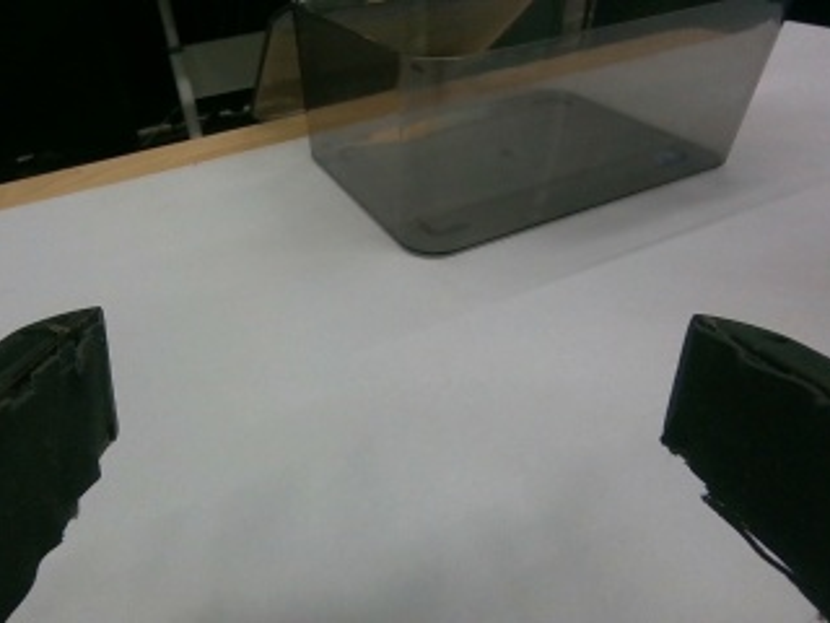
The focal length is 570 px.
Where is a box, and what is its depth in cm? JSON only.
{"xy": [507, 110], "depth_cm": 25.3}
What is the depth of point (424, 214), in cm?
27.8
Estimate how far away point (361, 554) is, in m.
0.17
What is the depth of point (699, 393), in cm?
7.7
